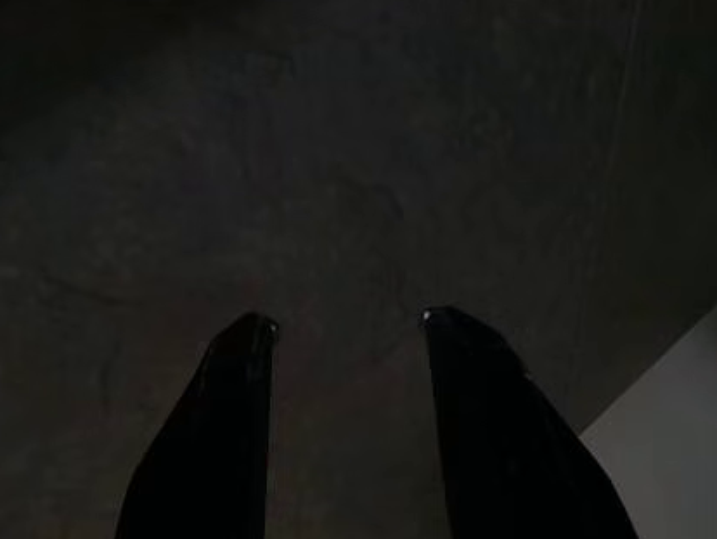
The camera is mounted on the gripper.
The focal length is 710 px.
Query: How far off is the spot at pixel (499, 104) from whoever took this picture? Report lengths in meters. Leave out the unit.
Result: 0.319
Query: How much distance separates the camera from the spot at pixel (45, 373)? Report lengths in meters. Leave out the unit.
Result: 0.231
Query: Relative to the camera, is the spot at pixel (707, 7) nearer than the spot at pixel (522, 312)? (Y/N)
Result: Y
Query: Tell me by how much the spot at pixel (541, 151) is farther from the camera than the spot at pixel (56, 179). Report lengths in meters. Leave out the unit.
Result: 0.178
Query: What's the straight distance from the spot at pixel (665, 115) over to the spot at pixel (56, 179)? Report lengths in meters. Leave out the unit.
Result: 0.385
